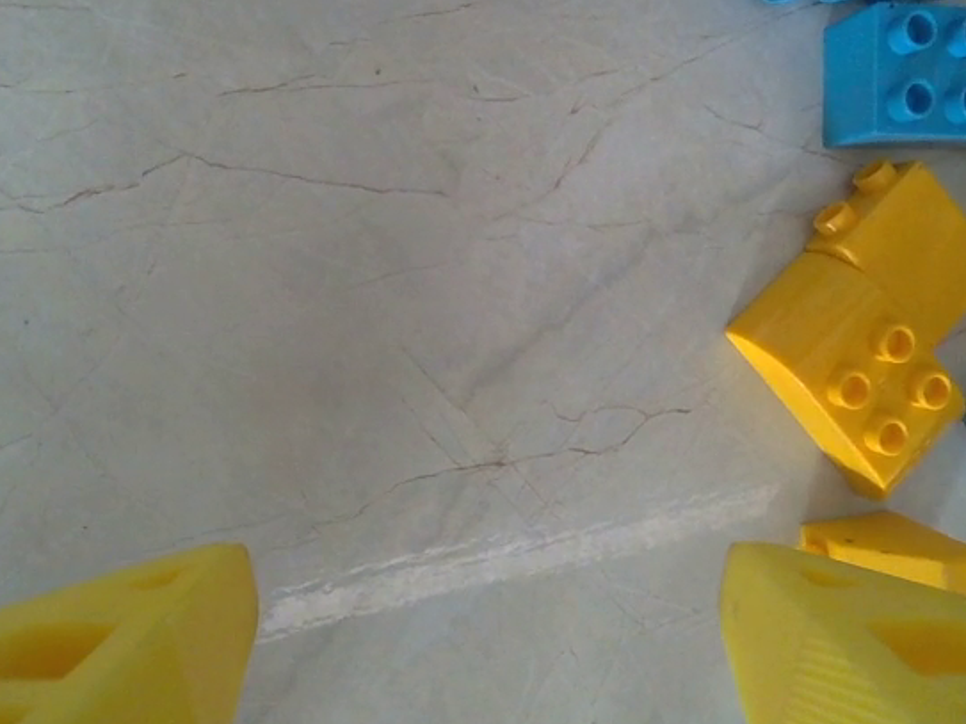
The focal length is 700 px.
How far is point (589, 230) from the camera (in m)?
0.174
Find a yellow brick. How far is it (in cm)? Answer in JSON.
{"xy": [886, 543], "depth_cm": 17.4}
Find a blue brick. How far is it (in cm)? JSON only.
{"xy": [917, 73], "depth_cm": 16.6}
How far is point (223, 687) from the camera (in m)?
0.083
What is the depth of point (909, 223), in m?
0.173
